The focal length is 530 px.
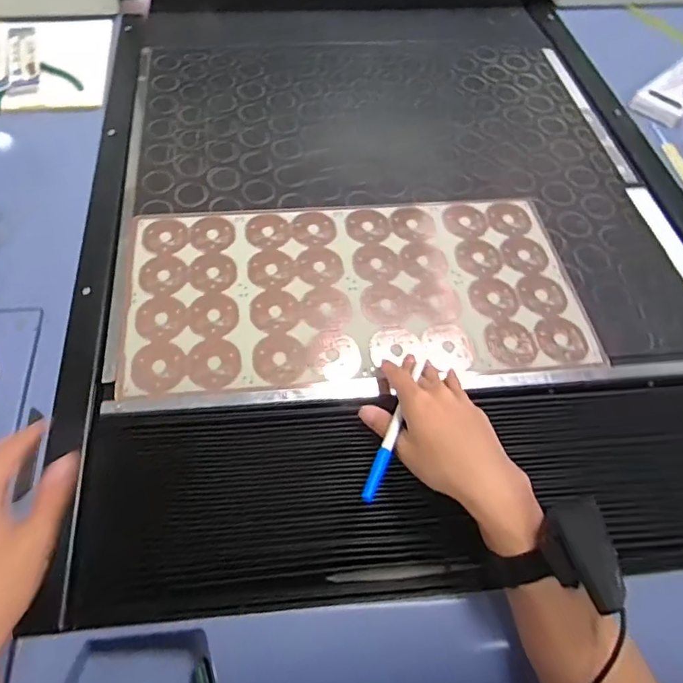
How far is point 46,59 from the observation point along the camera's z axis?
73.6 cm

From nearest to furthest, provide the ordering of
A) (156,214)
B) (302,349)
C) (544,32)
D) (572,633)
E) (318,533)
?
1. (572,633)
2. (318,533)
3. (302,349)
4. (156,214)
5. (544,32)

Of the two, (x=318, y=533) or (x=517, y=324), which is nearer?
(x=318, y=533)

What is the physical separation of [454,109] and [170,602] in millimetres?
742

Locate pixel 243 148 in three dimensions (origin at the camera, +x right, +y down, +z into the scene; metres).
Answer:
(-0.138, -0.273, 0.712)

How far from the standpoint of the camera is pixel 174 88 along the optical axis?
758 mm

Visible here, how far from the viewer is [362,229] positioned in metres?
0.663

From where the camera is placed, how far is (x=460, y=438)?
18.08 inches

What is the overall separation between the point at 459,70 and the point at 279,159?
0.361 m

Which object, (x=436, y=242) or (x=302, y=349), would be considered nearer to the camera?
(x=302, y=349)

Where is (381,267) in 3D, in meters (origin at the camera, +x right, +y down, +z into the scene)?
(0.045, -0.092, 0.637)

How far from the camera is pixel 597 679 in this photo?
1.381 ft

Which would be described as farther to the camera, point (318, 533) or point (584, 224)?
point (584, 224)

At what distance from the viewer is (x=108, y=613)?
440 millimetres

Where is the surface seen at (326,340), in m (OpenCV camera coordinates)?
(-0.019, -0.004, 0.582)

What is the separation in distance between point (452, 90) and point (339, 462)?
2.030 ft

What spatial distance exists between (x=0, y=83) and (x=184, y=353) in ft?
1.760

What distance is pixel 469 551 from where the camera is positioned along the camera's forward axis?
482mm

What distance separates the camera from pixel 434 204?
2.290ft

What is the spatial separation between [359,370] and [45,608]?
0.345m

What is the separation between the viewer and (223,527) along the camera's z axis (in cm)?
49.2

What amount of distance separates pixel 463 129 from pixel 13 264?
0.639 m

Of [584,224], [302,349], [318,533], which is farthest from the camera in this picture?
[584,224]
